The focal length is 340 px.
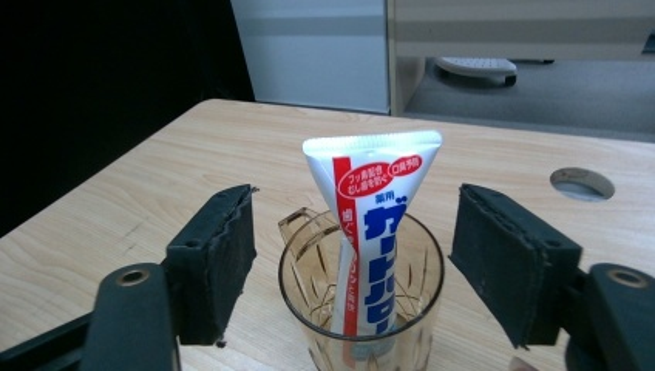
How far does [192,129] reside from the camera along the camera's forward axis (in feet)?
1.665

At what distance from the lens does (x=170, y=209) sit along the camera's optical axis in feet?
1.205

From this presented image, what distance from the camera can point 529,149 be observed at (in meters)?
0.359

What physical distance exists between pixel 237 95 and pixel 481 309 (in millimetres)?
1446

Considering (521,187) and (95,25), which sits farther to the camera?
(95,25)

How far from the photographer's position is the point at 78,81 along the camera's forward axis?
3.432 ft

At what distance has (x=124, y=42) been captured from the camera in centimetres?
113.8

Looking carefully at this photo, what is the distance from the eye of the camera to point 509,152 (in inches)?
14.21

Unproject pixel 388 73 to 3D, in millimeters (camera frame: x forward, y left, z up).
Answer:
(1373, -252, 457)

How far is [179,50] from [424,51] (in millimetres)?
958

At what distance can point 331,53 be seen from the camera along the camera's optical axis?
139.5cm

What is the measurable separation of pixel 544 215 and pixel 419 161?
208 mm

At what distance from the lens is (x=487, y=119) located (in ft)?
4.985

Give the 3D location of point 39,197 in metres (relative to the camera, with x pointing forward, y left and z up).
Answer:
(1.022, 0.882, -0.037)

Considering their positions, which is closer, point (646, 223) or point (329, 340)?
point (329, 340)

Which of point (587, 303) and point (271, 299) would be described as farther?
point (271, 299)

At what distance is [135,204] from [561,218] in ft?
1.412

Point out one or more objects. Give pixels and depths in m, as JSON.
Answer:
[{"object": "tube", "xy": [371, 238], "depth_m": 0.139}, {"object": "cup", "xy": [413, 343], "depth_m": 0.145}]
